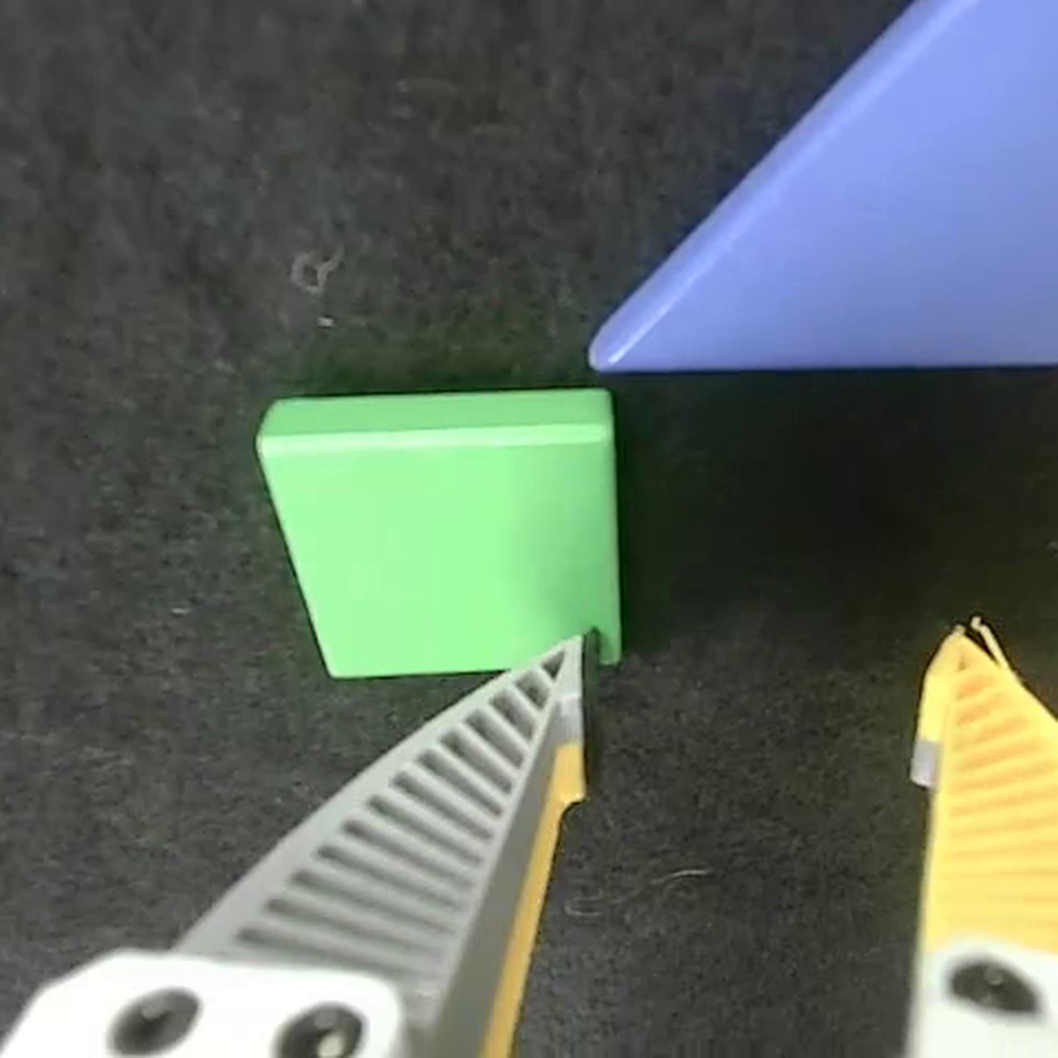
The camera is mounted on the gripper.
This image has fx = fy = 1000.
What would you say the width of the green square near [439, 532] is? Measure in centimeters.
It's about 3.6 cm across.

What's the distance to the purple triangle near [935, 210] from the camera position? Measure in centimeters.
It's about 8.8 cm away.

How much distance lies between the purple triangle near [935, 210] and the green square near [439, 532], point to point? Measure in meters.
Best guess: 0.059 m.

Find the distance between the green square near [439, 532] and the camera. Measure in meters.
Around 0.108 m.

